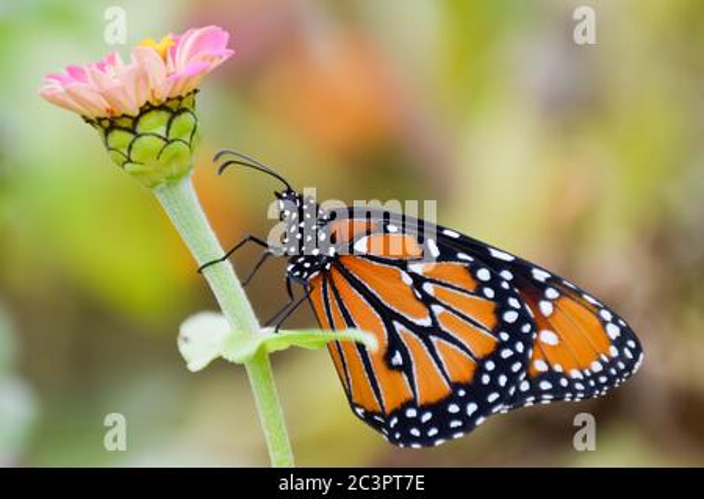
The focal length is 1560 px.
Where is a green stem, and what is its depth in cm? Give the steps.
Position in the image: (232, 308)
Edges: (179, 180), (291, 465)
Apparent size = √((291 − 179)² + (465 − 180)²) = 306 px
Actual size ≈ 3.3 cm
Depth = focal length × actual size / apparent size = 1560 × 3.3 / 306 = 16.8 cm
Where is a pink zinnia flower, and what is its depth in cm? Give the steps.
Position in the image: (140, 75)
Edges: (46, 99), (232, 50)
Apparent size = √((232 − 46)² + (99 − 50)²) = 192 px
Actual size ≈ 2.0 cm
Depth = focal length × actual size / apparent size = 1560 × 2.0 / 192 = 16.2 cm
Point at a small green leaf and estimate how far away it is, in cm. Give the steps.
Position in the image: (244, 346)
Edges: (179, 341), (376, 338)
Apparent size = √((376 − 179)² + (341 − 338)²) = 197 px
Actual size ≈ 2.1 cm
Depth = focal length × actual size / apparent size = 1560 × 2.1 / 197 = 16.6 cm
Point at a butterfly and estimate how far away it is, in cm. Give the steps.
Position in the image: (440, 319)
Edges: (243, 241), (609, 388)
Apparent size = √((609 − 243)² + (388 − 241)²) = 394 px
Actual size ≈ 5.4 cm
Depth = focal length × actual size / apparent size = 1560 × 5.4 / 394 = 21.4 cm
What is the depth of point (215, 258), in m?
0.170
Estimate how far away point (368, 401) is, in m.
0.213
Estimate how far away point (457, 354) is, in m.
0.218
